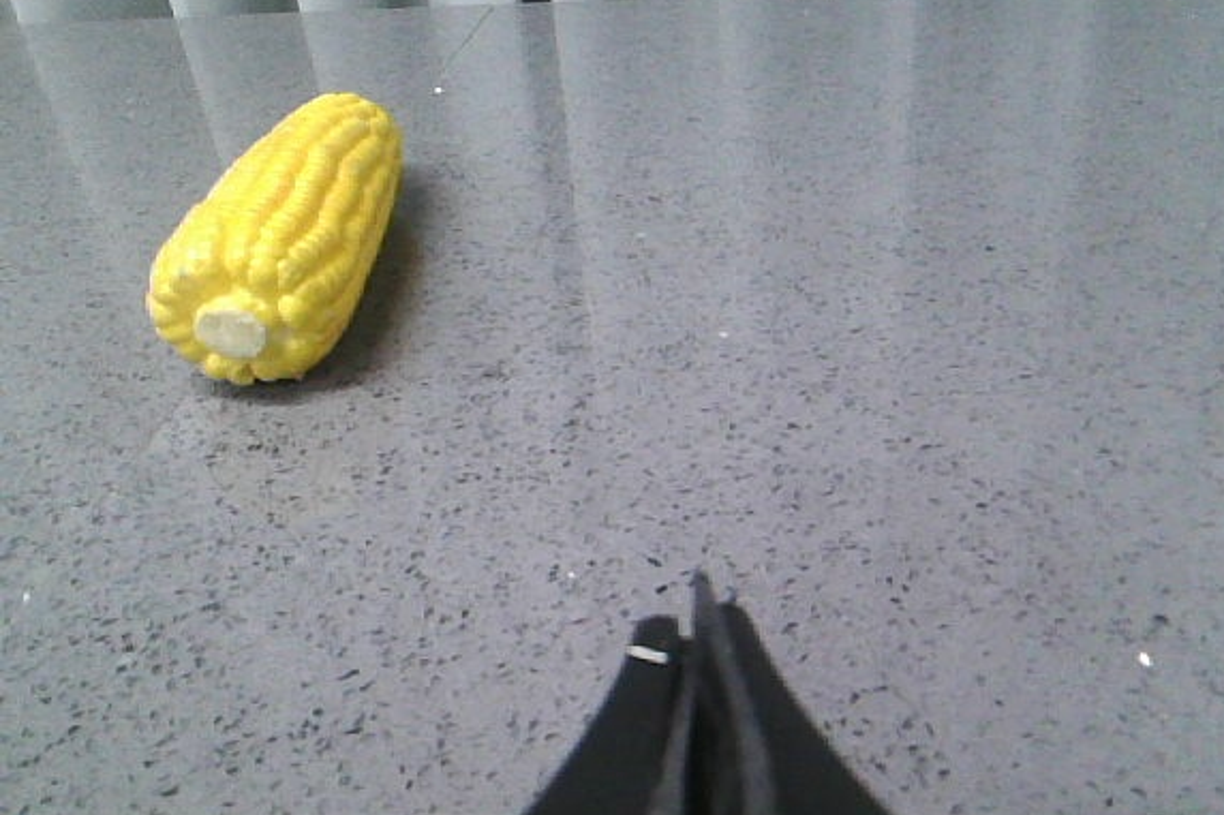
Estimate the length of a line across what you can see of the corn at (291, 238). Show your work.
Actual size ≈ 5.4 cm
Endpoints: (217, 182), (361, 292)
Size in pixels = √((361 − 217)² + (292 − 182)²) = 181 px
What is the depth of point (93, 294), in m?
0.350
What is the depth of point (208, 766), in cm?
18.4
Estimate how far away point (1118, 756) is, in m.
0.176
